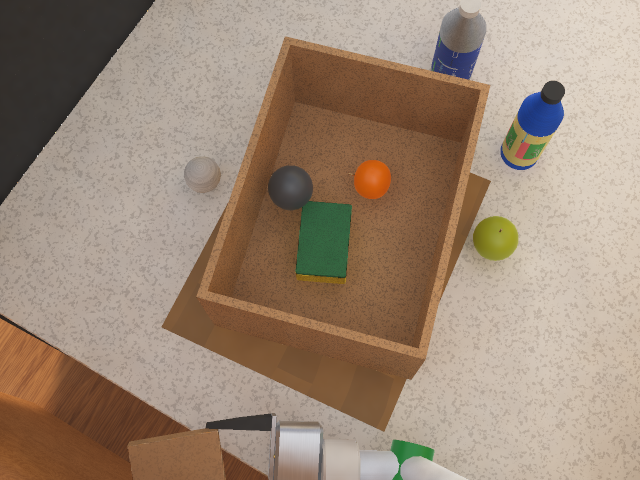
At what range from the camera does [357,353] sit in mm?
1039

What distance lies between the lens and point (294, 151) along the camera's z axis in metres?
1.23

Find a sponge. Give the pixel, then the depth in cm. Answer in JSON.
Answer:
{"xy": [323, 242], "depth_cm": 113.8}

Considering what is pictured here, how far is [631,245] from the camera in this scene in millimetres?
1181

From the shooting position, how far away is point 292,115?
125.1 centimetres

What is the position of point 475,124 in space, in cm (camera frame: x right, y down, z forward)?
(21.4, -15.9, 105.7)

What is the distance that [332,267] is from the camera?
1.13m

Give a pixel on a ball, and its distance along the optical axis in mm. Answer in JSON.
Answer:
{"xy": [202, 174], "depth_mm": 1166}

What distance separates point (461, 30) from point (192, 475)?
0.73 metres

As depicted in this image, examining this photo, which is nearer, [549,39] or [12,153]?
[12,153]

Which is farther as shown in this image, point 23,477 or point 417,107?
point 417,107

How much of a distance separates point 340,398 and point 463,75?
0.54 m

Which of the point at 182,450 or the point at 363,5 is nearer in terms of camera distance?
the point at 182,450

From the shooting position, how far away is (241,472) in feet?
5.52

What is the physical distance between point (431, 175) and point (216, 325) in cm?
40.8

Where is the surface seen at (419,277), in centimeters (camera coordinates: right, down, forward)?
(15.0, 5.7, 116.2)

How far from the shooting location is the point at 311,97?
1229 millimetres

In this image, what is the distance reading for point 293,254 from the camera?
1.18 metres

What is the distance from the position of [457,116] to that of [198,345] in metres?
0.52
